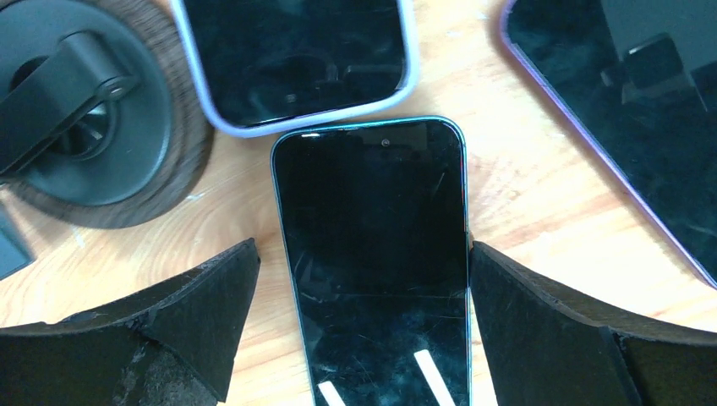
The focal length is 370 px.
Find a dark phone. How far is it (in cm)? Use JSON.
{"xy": [369, 178], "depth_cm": 13.3}
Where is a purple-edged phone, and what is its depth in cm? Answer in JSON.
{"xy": [302, 63], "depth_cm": 12.3}
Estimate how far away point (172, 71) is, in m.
0.13
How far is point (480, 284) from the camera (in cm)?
13.5
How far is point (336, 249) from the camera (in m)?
0.14
